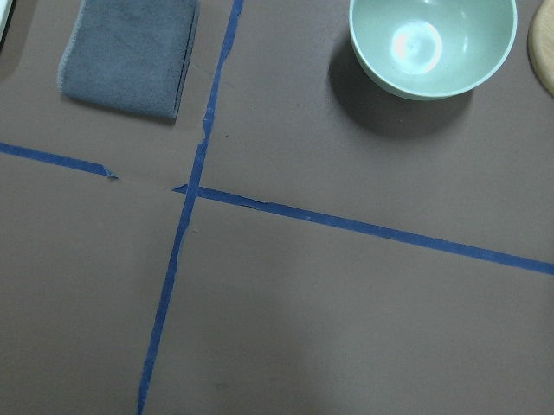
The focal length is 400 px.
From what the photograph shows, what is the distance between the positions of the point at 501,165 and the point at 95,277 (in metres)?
0.394

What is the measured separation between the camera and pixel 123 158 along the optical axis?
38.5 cm

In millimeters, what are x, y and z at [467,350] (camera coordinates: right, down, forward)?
(171, 131, 361)

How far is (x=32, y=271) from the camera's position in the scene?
383 mm

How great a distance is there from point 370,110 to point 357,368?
0.240 metres

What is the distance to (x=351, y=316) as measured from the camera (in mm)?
367

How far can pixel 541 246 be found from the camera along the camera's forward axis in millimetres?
364

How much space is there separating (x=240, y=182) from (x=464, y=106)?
0.727ft

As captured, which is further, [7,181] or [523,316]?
[7,181]

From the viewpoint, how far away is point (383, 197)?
14.66 inches

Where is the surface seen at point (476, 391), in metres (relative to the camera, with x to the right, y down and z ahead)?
(0.178, 0.167, 0.359)

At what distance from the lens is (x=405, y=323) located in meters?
0.365

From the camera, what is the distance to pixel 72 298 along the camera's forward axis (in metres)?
0.380

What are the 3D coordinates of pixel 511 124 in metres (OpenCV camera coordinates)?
(0.216, -0.076, 0.371)

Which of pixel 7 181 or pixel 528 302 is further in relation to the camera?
pixel 7 181

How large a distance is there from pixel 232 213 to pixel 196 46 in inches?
6.55

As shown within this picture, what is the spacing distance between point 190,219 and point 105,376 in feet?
0.550

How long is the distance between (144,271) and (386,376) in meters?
0.243

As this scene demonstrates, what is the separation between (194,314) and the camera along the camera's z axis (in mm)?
374

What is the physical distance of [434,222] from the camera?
1.211 ft
